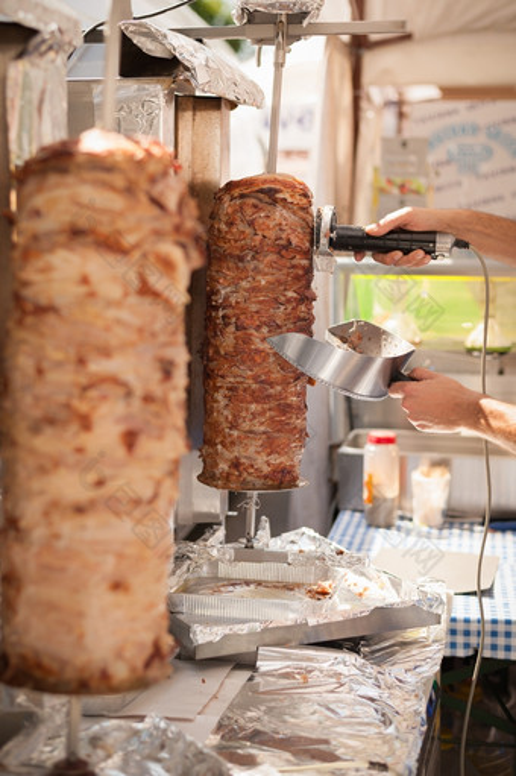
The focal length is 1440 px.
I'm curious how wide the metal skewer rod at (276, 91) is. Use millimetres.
roughly 11 millimetres
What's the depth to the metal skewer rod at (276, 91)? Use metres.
The camera is 1.984 metres from the metal skewer rod at (276, 91).
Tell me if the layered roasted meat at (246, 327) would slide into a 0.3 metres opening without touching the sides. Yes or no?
Yes
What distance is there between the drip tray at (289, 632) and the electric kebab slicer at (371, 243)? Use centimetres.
Best guess: 53.7 centimetres.
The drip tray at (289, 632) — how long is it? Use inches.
I'd say 13.5 inches.
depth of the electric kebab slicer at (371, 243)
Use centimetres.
I'd estimate 197.7 centimetres.
